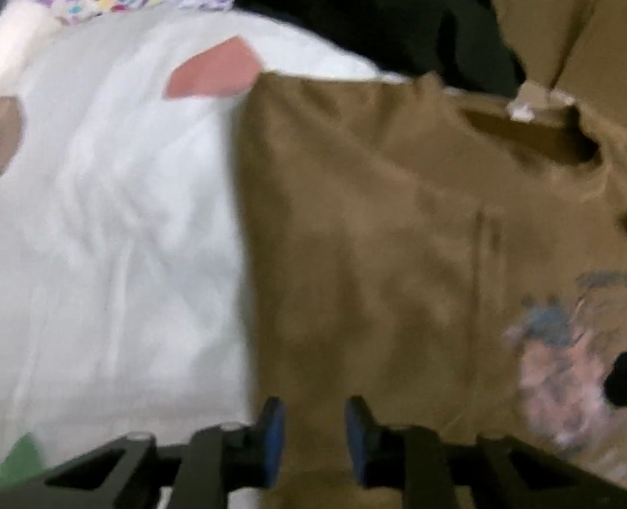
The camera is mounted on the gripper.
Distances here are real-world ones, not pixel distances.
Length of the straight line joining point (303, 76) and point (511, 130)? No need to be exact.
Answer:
Looks like 196 mm.
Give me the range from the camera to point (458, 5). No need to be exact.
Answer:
It's 353 mm away.
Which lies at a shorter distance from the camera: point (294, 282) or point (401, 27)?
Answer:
Closer: point (294, 282)
